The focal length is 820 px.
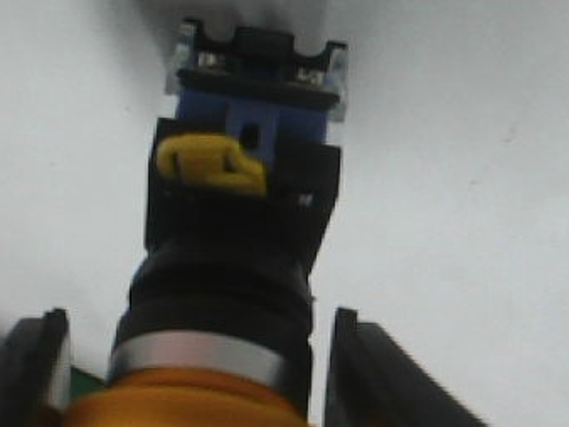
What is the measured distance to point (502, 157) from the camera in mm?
163

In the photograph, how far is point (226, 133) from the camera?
0.12m

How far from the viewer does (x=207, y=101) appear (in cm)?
12.6

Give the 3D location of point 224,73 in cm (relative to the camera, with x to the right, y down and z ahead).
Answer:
(-0.9, -2.2, 12.9)

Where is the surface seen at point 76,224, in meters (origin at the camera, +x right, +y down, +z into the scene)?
(-0.050, 0.003, 0.196)

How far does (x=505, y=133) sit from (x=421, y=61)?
0.071 feet

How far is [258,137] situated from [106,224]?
8.2 cm

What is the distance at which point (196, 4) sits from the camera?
152 mm

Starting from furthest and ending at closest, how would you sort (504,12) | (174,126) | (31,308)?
(31,308) > (504,12) > (174,126)

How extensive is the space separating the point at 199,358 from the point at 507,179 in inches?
3.37

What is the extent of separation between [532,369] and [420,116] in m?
0.07

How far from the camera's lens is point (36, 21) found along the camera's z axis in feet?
0.53

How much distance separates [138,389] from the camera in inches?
3.93

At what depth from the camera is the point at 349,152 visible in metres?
0.17

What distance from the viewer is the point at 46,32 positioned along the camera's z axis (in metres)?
0.16

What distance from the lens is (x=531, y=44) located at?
147 millimetres

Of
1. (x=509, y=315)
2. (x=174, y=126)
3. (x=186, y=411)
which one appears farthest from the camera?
(x=509, y=315)

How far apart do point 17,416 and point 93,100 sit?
94 millimetres

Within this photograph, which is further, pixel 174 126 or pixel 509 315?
pixel 509 315

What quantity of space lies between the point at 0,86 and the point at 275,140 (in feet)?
0.26

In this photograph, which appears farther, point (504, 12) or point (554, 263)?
point (554, 263)

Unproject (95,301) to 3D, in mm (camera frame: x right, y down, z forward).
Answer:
(-50, 23, 213)

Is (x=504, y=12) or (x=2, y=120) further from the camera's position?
(x=2, y=120)
